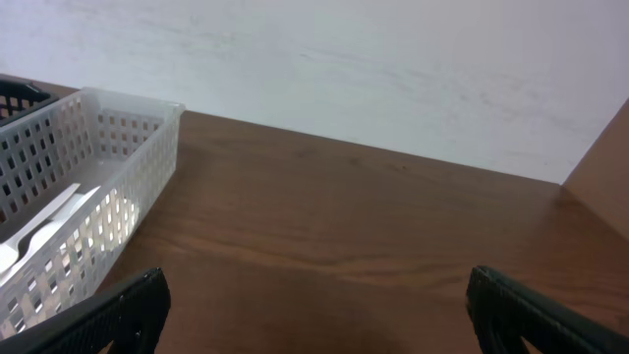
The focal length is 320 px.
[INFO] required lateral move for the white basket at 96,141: Left.
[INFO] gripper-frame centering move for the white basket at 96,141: Left 27.5 centimeters and down 5.6 centimeters.
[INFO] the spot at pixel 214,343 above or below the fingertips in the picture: Below.
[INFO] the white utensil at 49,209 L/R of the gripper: Left.
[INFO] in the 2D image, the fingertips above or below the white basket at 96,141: Below.
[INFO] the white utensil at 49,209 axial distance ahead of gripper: 20.3 centimeters.
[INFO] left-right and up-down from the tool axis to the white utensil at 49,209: Left 26.7 centimeters and down 9.4 centimeters.
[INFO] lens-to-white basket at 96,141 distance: 40.2 centimeters.
